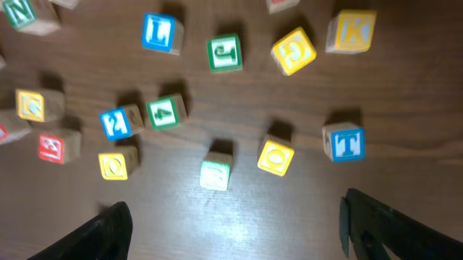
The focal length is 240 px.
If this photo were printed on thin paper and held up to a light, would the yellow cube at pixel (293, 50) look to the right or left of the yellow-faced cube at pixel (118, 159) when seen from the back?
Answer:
left
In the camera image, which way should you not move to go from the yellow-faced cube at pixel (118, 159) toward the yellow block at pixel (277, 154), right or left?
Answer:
left
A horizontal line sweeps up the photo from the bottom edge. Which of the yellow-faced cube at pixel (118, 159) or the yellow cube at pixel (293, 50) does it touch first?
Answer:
the yellow-faced cube
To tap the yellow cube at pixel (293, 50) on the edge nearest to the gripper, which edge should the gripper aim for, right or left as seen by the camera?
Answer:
left
